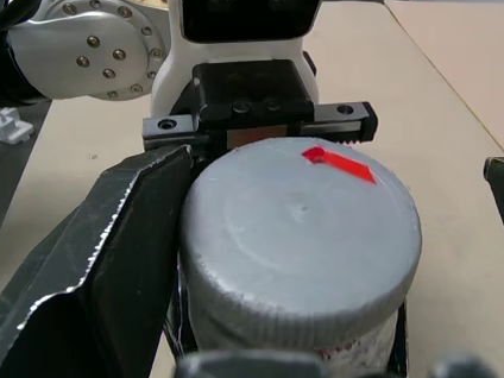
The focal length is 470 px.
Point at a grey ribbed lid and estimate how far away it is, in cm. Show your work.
Location: (302, 251)
Endpoints: (182, 243), (420, 243)
Span in the image = 420 - 182 = 238 px
Real span ~ 4.4 cm
Depth = focal length * real span / span in the image = 470 * 4.4 / 238 = 8.7 cm
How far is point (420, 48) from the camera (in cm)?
57.8
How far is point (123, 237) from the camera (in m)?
0.064
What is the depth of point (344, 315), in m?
0.074
